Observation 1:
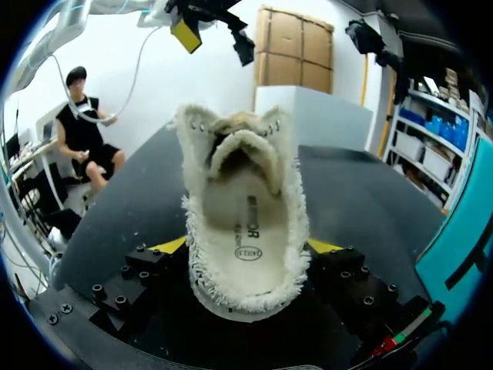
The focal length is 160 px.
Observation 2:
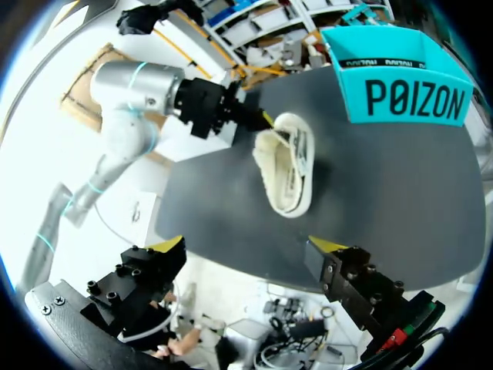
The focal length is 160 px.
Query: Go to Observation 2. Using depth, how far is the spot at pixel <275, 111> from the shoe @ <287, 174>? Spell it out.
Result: two hundred fifty-nine millimetres
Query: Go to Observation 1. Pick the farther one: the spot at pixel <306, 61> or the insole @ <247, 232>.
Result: the spot at pixel <306, 61>
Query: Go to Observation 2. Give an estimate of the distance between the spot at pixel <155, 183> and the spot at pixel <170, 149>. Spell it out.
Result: one thousand twenty-seven millimetres
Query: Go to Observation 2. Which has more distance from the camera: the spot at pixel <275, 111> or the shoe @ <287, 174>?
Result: the spot at pixel <275, 111>
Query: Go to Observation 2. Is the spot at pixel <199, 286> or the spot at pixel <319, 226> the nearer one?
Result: the spot at pixel <319, 226>
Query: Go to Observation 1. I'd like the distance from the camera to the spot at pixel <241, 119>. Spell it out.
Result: one hundred seventy-five millimetres
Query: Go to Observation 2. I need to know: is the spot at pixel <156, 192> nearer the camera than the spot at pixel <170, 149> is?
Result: no
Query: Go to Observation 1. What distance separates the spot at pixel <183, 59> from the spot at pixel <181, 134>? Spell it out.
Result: one thousand five hundred twenty-two millimetres
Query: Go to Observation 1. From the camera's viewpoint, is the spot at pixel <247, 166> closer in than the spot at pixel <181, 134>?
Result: no
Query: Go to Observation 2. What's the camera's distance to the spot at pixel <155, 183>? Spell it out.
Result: one thousand four hundred forty-five millimetres
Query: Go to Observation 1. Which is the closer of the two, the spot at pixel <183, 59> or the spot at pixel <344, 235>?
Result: the spot at pixel <344, 235>
